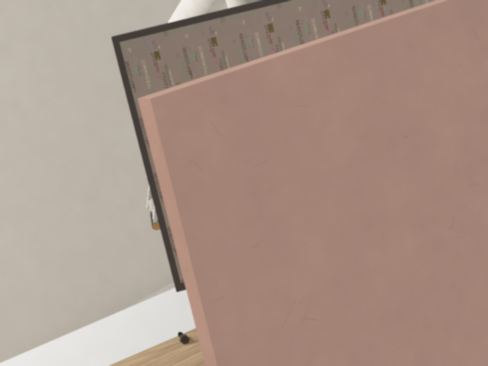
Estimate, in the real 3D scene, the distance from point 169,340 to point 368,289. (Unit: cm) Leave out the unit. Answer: 69.9
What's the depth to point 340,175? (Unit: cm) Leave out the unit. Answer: 106.5
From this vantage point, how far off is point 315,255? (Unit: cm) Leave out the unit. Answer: 105.6
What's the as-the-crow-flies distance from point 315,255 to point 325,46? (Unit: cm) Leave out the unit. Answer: 18.0
